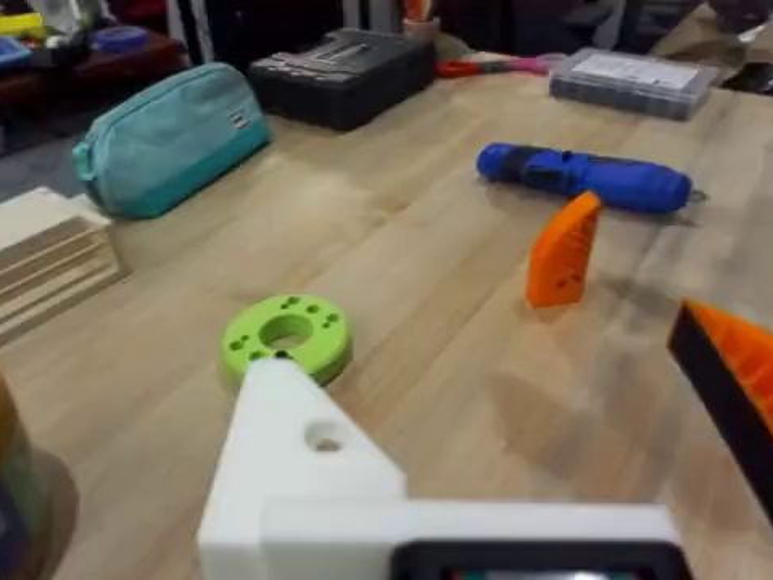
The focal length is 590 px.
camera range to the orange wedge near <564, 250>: 0.426 meters
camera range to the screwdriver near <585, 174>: 0.558 meters
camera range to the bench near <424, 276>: 0.492 meters
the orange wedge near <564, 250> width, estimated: 0.041 meters
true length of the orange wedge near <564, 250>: 0.085 meters
